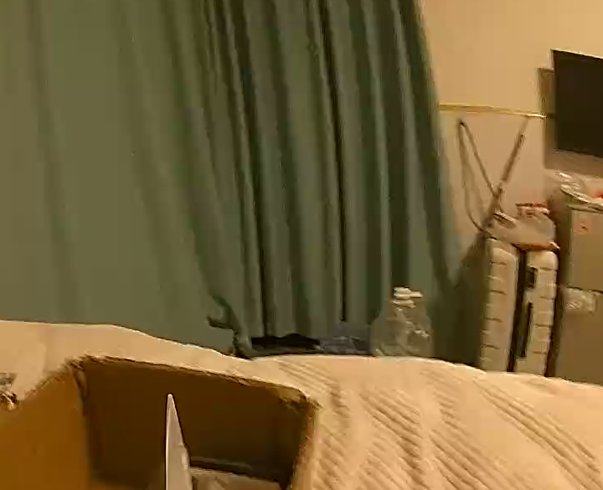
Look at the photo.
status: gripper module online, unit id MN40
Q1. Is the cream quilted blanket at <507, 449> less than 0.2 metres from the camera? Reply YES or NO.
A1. NO.

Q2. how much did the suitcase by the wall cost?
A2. i can't tell its price from a photo.

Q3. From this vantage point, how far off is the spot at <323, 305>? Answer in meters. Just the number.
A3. 2.52

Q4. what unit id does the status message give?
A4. the unit id is MN40.

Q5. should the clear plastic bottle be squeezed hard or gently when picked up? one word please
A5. gently

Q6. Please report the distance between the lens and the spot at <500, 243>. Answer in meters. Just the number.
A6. 1.86

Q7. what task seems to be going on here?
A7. maybe packing or unpacking a box

